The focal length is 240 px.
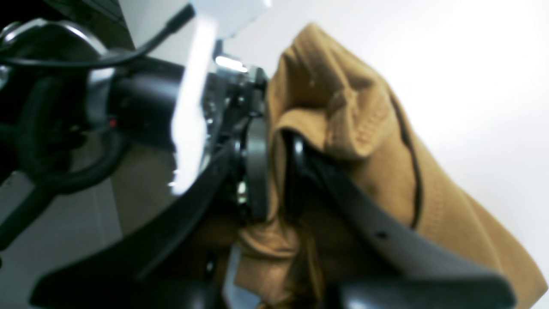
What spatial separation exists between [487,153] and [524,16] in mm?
94

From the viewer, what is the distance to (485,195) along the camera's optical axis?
14.5 cm

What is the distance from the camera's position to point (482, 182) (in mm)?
146

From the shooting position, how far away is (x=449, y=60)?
0.528ft

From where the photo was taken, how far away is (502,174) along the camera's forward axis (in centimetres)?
14.3

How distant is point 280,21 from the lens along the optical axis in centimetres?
21.2

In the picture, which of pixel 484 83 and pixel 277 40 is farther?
pixel 277 40

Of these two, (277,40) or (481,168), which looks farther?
(277,40)

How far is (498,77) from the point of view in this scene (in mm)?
150

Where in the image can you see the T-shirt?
(364, 129)

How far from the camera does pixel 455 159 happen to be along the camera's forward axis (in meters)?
0.15

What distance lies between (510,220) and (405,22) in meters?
0.15

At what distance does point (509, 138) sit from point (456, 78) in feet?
0.16

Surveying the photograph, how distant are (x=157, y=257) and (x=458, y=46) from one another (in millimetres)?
210

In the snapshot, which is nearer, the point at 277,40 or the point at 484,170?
the point at 484,170

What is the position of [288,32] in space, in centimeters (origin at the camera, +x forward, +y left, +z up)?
(20.8, -1.2, 10.8)

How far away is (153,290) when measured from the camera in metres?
0.04

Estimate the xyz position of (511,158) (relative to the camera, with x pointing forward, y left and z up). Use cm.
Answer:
(14.3, -14.5, -0.2)
